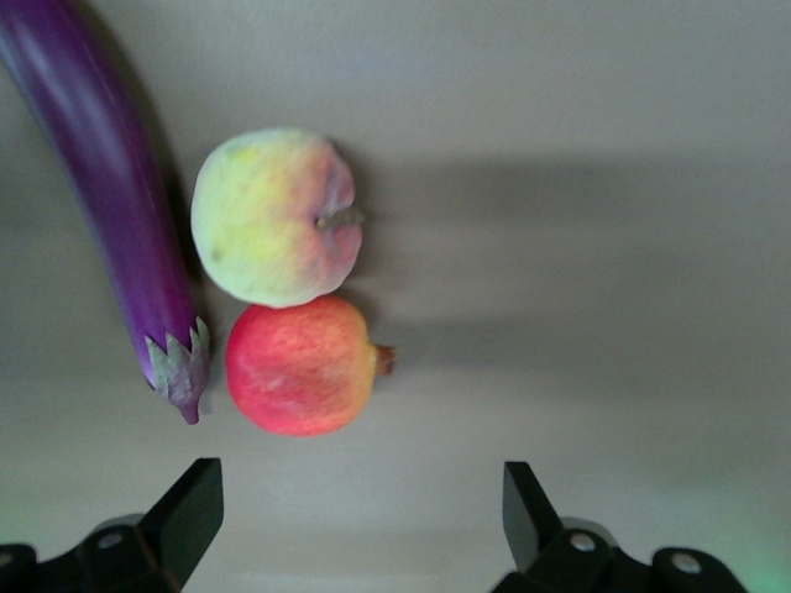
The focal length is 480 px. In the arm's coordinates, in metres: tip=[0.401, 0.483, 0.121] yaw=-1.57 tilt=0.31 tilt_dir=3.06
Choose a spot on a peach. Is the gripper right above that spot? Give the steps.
Peach: at (278, 234)
Spot straight below the gripper: (383, 307)
Offset right in the picture ≈ -0.037 m
Offset up in the picture ≈ 0.067 m
Picture right, in the arm's axes = (cos(yaw), sin(yaw)) = (cos(-1.57), sin(-1.57)) = (0.001, -1.000)
Picture up, in the arm's axes = (-sin(yaw), cos(yaw)) = (1.000, 0.001)
Move = offset right × picture right + offset up × picture up = -0.037 × (0.001, -1.000) + 0.067 × (1.000, 0.001) = (0.067, 0.037) m
Goal = tip + move = (0.401, 0.483) + (0.067, 0.037) = (0.468, 0.520) m
Distance to move = √(0.067² + 0.037²) = 0.077 m
Lined up (within 0.02 m)? 0.077 ≥ 0.02, so no
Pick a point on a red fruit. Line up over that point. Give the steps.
Red fruit: at (303, 366)
Spot straight below the gripper: (383, 307)
Offset right in the picture ≈ -0.034 m
Offset up in the picture ≈ 0.002 m
Picture right, in the arm's axes = (cos(yaw), sin(yaw)) = (cos(-1.57), sin(-1.57)) = (0.001, -1.000)
Picture up, in the arm's axes = (-sin(yaw), cos(yaw)) = (1.000, 0.001)
Move = offset right × picture right + offset up × picture up = -0.034 × (0.001, -1.000) + 0.002 × (1.000, 0.001) = (0.002, 0.034) m
Goal = tip + move = (0.401, 0.483) + (0.002, 0.034) = (0.403, 0.517) m
Distance to move = √(0.002² + 0.034²) = 0.034 m
Lined up before moving (within 0.02 m)? 0.034 ≥ 0.02, so no
